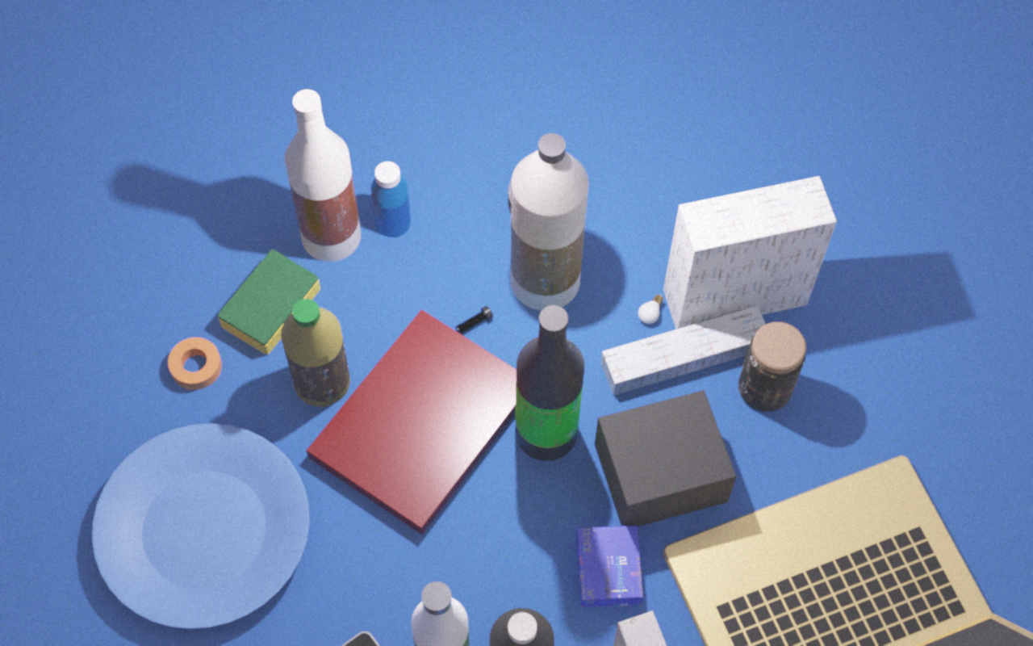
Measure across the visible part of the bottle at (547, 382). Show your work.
Physical size ≈ 7.4 cm
Opposite edges: (515, 381), (582, 384)
Size in the image = sqrt((582 - 515)^2 + (384 - 381)^2) = 67 px
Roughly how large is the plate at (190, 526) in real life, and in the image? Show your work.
Physical size ≈ 24.9 cm
Opposite edges: (93, 526), (308, 526)
Size in the image = 308 - 93 = 215 px
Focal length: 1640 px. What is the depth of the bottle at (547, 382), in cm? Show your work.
Distance from the camera = focal length * physical size / size in the image = 1640 * 7.4 / 67 = 181.1 cm
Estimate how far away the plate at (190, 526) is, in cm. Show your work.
Distance from the camera = focal length * physical size / size in the image = 1640 * 24.9 / 215 = 189.9 cm
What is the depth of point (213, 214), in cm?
211.1
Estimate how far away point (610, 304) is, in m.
2.056
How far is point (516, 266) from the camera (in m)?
1.991
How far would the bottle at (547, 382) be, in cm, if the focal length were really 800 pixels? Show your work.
Distance from the camera = focal length * physical size / size in the image = 800 * 7.4 / 67 = 88.4 cm
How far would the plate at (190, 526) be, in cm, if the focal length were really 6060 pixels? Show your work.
Distance from the camera = focal length * physical size / size in the image = 6060 * 24.9 / 215 = 701.8 cm
